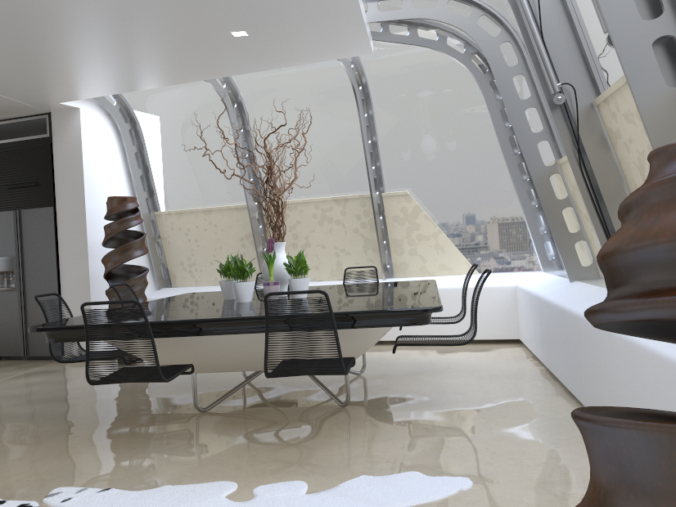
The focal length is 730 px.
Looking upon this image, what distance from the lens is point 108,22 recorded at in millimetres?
5394

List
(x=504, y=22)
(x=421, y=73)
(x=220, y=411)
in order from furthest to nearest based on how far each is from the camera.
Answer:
(x=421, y=73)
(x=504, y=22)
(x=220, y=411)

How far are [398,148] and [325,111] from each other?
3.10ft

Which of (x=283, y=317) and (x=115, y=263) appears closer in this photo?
(x=283, y=317)

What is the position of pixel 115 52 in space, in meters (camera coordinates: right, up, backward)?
(-1.90, 1.72, -6.20)

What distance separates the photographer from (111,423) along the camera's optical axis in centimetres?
506

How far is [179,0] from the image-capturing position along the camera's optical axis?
5.01 meters

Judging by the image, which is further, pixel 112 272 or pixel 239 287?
pixel 112 272

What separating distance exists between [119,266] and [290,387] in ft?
10.3

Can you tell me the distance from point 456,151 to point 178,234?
3.76 metres

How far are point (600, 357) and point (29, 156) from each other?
23.3 ft

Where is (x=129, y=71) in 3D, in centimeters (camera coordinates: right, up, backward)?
(-196, 172, -684)

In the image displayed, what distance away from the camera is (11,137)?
10001 mm

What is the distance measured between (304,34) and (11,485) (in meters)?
3.98

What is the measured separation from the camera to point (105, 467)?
4003 mm

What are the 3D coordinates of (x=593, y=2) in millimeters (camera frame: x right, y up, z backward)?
(1100, 1083, -3091)

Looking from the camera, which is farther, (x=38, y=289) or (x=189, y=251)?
(x=189, y=251)

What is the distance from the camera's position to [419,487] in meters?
3.32

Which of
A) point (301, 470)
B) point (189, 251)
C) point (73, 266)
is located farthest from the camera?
point (189, 251)

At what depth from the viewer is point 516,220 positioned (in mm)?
7947

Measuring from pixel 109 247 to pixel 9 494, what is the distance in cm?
472

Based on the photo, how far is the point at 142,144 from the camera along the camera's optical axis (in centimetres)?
919

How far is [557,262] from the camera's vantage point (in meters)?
7.89
